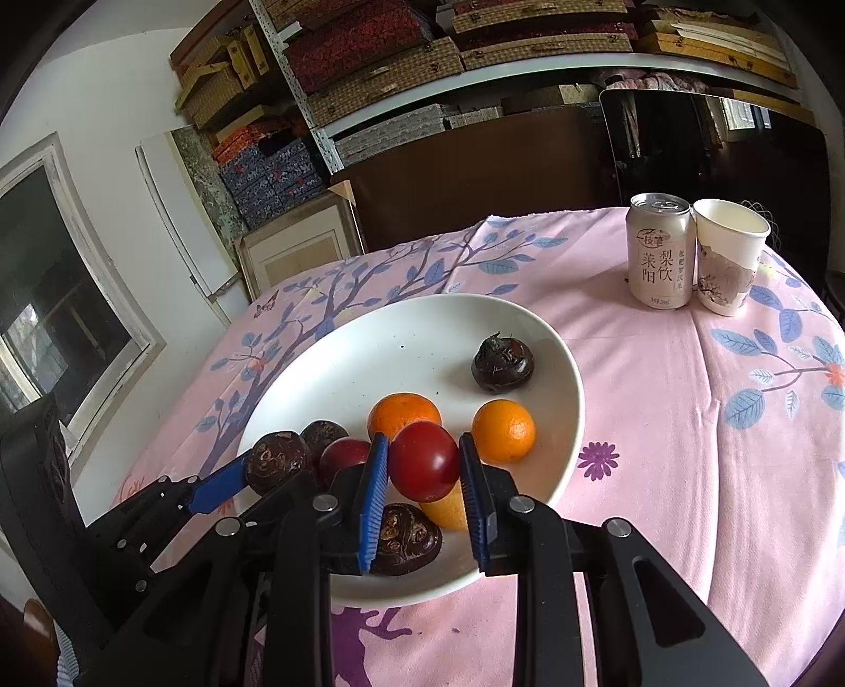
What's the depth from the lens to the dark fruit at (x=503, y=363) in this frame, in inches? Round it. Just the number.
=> 8
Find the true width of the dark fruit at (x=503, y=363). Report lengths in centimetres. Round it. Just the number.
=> 4
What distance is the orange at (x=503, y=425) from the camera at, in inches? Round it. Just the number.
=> 7
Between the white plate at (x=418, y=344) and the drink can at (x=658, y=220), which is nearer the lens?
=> drink can
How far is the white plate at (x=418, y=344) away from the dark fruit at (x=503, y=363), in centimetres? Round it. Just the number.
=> 11
